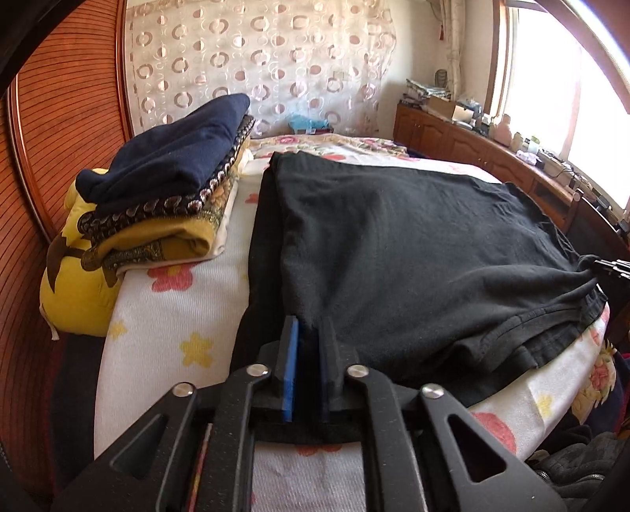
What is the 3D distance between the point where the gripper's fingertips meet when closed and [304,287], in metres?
0.026

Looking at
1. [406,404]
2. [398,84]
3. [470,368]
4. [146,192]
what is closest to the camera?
[406,404]

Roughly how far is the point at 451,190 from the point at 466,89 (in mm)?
1978

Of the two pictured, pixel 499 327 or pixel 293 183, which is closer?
pixel 499 327

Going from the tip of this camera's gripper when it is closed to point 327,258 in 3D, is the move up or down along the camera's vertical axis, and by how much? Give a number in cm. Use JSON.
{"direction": "up", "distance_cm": 3.9}

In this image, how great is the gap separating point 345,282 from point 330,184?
13.0cm

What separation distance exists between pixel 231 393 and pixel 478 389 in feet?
0.461

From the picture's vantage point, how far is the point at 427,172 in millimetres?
333

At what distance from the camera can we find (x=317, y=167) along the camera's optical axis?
0.926 feet

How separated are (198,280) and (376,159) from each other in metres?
0.347

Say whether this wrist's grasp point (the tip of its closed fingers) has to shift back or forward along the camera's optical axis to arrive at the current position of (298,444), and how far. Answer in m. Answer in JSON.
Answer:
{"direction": "back", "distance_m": 0.031}

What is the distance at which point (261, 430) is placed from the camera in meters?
0.099

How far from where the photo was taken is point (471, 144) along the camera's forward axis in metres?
1.164

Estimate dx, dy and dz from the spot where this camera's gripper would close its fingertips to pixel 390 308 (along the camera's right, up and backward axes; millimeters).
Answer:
(52, 7, -18)

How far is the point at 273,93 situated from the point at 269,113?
170mm

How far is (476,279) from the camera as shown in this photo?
0.166 metres

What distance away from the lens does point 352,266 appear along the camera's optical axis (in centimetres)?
16.6

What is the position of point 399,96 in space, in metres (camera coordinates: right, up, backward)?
(0.796, 1.492, -1.666)

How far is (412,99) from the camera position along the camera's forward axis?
157.3 cm

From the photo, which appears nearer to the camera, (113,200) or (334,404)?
(334,404)

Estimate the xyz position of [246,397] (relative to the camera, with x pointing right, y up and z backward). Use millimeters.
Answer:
(-19, -39, -63)

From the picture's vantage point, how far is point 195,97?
137.6cm

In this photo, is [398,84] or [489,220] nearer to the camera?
[489,220]

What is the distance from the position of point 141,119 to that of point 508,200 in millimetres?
2226

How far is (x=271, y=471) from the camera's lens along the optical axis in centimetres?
8.7

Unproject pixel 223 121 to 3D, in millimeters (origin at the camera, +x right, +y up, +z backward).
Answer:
(-95, 160, -225)

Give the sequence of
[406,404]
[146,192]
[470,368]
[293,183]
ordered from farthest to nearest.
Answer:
[293,183] > [146,192] > [470,368] > [406,404]
